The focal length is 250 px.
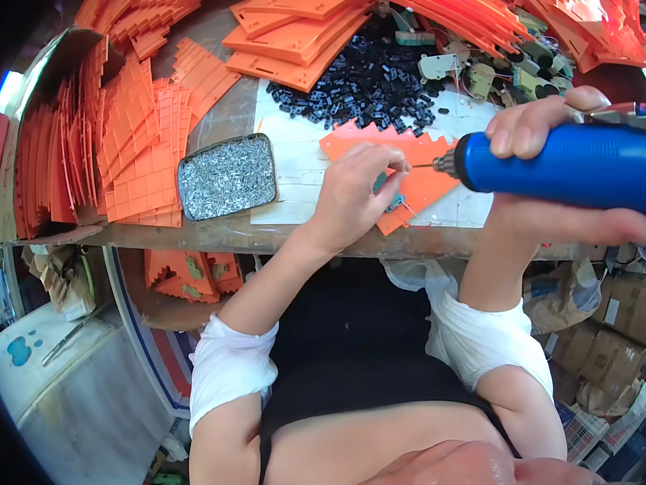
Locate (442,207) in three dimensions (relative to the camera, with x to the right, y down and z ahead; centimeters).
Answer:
(16.0, -4.7, 30.5)

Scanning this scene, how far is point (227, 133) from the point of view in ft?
0.966

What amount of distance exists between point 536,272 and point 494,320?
0.857m

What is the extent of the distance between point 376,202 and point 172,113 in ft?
0.982

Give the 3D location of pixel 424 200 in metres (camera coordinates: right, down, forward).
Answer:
(0.124, -0.052, 0.285)

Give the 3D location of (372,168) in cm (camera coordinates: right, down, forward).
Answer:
(4.1, -6.1, 19.8)

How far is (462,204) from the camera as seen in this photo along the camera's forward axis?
0.304 m

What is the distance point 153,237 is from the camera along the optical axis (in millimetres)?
320

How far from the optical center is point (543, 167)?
0.076m

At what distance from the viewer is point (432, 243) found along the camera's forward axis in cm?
31.4

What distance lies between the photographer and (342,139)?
0.892ft

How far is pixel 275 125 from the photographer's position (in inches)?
11.50

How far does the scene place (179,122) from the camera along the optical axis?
0.891 ft

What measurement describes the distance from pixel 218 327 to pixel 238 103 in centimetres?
29.4

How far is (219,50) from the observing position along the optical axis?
0.882ft

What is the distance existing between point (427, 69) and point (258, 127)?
237mm
